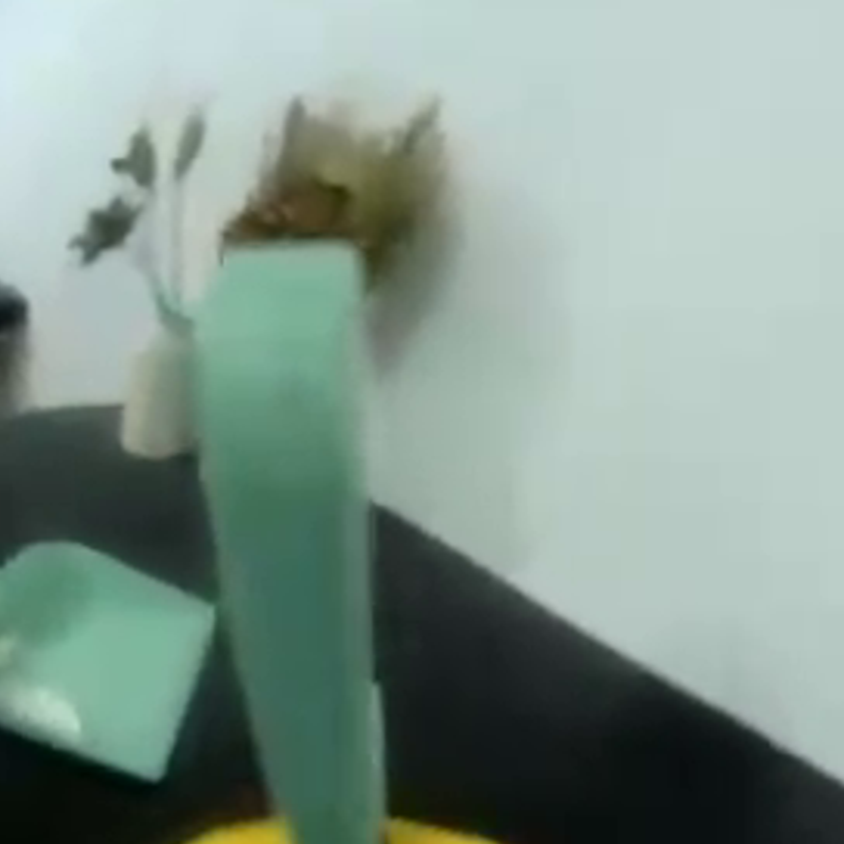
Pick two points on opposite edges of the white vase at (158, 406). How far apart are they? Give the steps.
Actual span ~ 11.7 cm
Opposite edges: (158, 336), (158, 457)
Span in pixels = 457 - 336 = 121 px
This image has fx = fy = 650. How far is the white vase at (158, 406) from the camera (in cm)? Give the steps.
Depth = focal length * actual span / span in pixels = 650 * 11.7 / 121 = 62.9 cm
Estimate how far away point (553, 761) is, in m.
0.35
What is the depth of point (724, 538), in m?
0.43
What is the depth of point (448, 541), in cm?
59.9
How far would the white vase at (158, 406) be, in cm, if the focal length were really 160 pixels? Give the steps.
Depth = focal length * actual span / span in pixels = 160 * 11.7 / 121 = 15.5 cm
